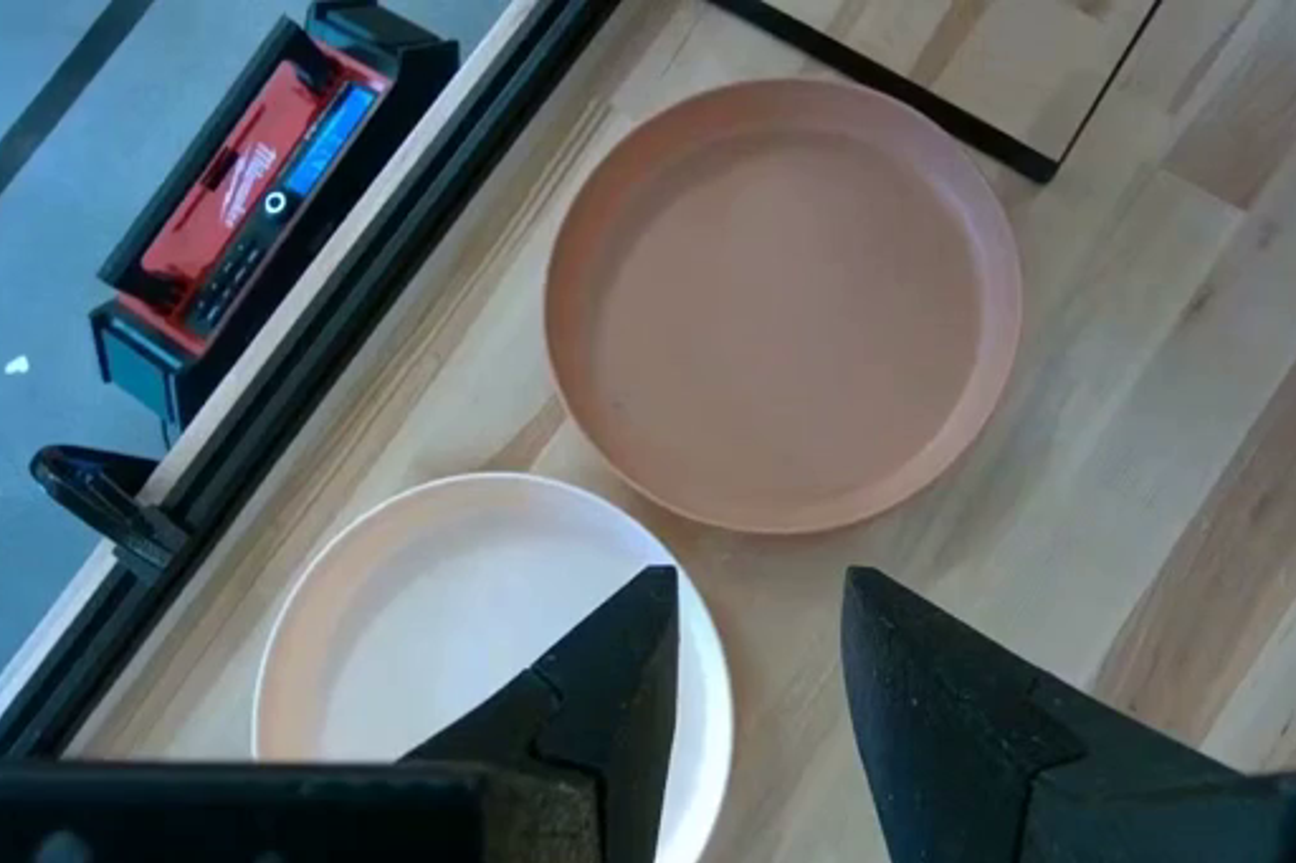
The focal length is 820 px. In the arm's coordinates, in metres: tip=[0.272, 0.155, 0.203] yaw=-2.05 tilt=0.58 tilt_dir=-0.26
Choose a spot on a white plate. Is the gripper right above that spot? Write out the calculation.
White plate: pixel (469, 570)
Going straight down, the gripper lands at: (803, 628)
Offset right in the image ≈ -0.135 m
Offset up in the image ≈ 0.023 m
Image right, in the arm's axes = (cos(yaw), sin(yaw)) = (cos(-2.05), sin(-2.05)) = (-0.461, -0.887)
Image up, in the arm's axes = (-sin(yaw), cos(yaw)) = (0.887, -0.461)
Move = offset right × image right + offset up × image up = -0.135 × (-0.461, -0.887) + 0.023 × (0.887, -0.461) = (0.083, 0.109) m
New position = tip + move = (0.272, 0.155) + (0.083, 0.109) = (0.355, 0.264) m
Length of the move = √(0.083² + 0.109²) = 0.137 m
Lined up (within 0.02 m)? 0.137 ≥ 0.02, so no
